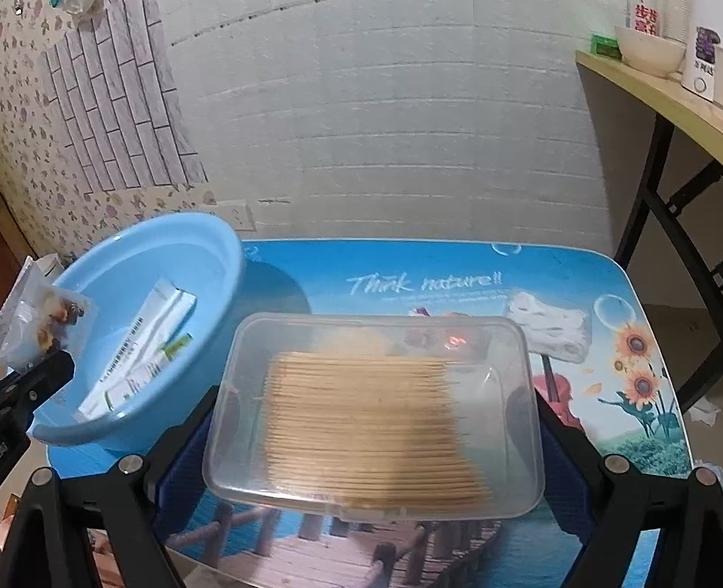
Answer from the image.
| estimated 3D distance, the spot at pixel (668, 263) to the toothpick box at pixel (378, 413) | 1048 mm |
| the toothpick box at pixel (378, 413) distance from viewpoint | 95 mm |
| nearer to lens (the spot at pixel (119, 332) / the spot at pixel (282, 189)) | The spot at pixel (119, 332) |
| relative depth the spot at pixel (539, 48) wrt the spot at pixel (140, 382) | 257 mm |
| estimated depth of the spot at pixel (424, 389) | 98 mm |
| point-to-point distance the spot at pixel (539, 48)–the spot at pixel (296, 64) | 487 mm |
